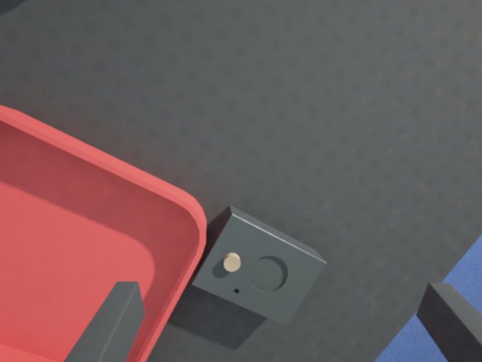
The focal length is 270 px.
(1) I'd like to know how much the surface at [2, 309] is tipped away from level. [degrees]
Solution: 0
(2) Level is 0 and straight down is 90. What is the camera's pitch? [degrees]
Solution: 79
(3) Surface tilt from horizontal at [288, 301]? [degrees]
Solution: 0
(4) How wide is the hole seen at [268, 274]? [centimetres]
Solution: 4
